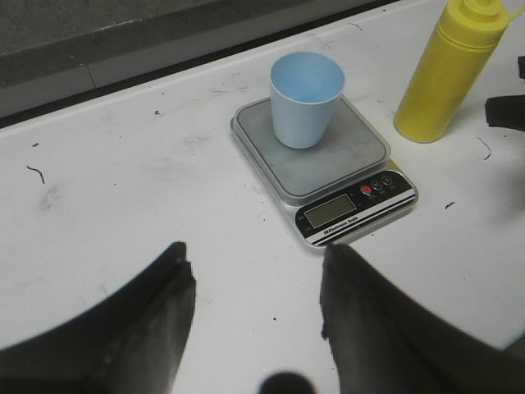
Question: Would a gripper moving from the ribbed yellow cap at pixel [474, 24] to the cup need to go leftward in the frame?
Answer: Yes.

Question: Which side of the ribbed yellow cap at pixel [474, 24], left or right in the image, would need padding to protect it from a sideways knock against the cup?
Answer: Left.

